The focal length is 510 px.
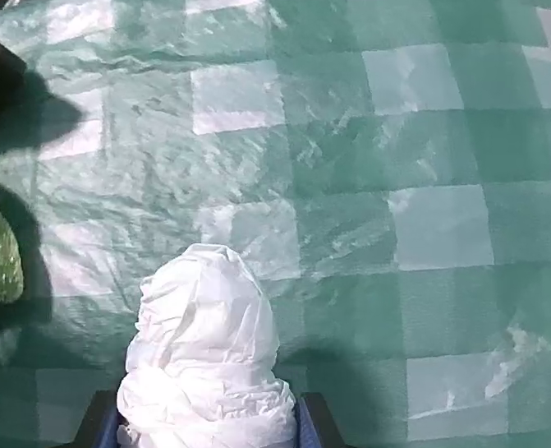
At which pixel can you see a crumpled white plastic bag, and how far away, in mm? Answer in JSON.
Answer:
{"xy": [212, 405], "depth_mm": 99}

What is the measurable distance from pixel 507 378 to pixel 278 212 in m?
0.10

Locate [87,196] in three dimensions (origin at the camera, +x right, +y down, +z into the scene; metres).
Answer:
(-0.075, -0.012, 0.193)

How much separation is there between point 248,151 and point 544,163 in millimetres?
114

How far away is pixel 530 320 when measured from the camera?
161mm

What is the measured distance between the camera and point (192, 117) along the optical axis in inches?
7.70

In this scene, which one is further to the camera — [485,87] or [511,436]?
[485,87]

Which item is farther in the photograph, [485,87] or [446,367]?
[485,87]

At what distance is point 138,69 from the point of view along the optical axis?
20.4 centimetres

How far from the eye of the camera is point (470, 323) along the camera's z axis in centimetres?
16.4

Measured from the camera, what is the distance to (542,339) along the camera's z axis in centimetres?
15.9

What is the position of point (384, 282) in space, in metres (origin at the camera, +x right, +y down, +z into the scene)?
(0.038, 0.019, 0.171)

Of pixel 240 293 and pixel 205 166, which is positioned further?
pixel 205 166

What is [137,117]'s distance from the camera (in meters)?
0.20

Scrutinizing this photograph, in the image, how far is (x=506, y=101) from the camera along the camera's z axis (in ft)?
0.60

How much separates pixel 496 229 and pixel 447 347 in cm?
4.5

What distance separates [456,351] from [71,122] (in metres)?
0.18

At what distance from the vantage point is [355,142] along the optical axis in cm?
18.5
